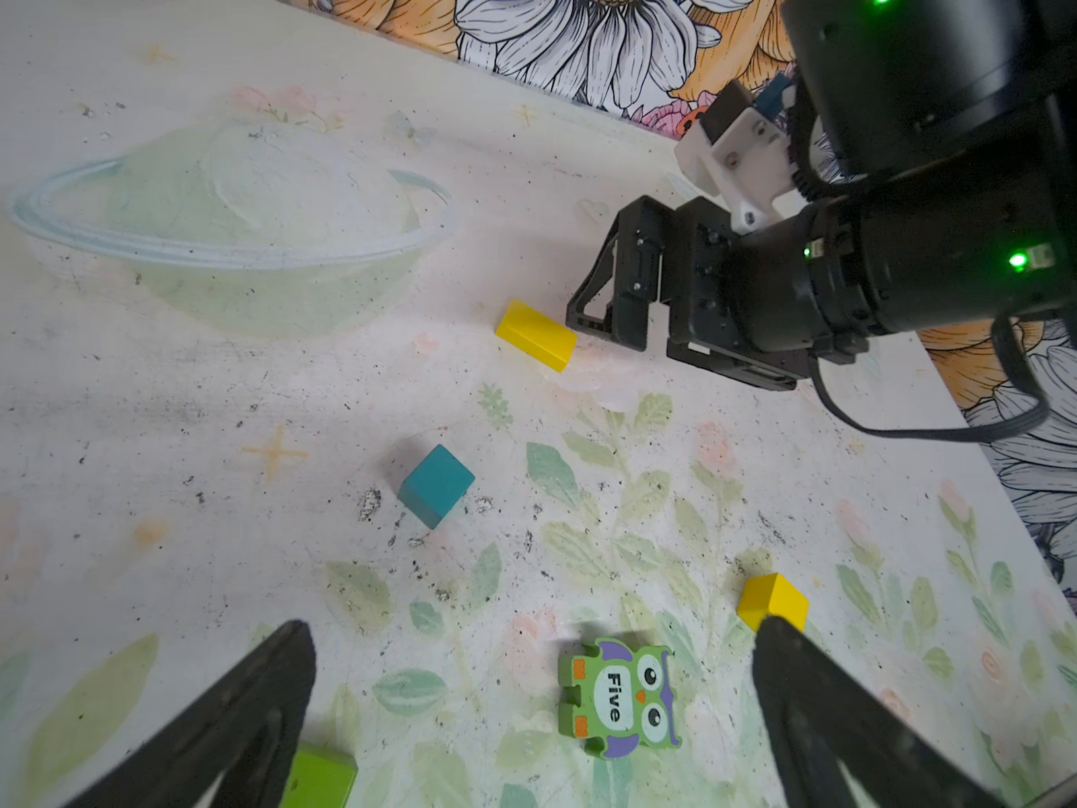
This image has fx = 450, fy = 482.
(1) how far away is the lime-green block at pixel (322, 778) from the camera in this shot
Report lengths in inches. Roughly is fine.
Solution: 7 in
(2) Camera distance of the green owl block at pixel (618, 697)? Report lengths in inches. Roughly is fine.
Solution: 10 in
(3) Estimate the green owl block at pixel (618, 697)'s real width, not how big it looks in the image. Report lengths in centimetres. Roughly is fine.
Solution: 7 cm
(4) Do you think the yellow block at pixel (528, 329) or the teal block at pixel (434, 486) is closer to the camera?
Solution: The teal block
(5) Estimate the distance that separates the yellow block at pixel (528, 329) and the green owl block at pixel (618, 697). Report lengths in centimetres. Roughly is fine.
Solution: 23 cm
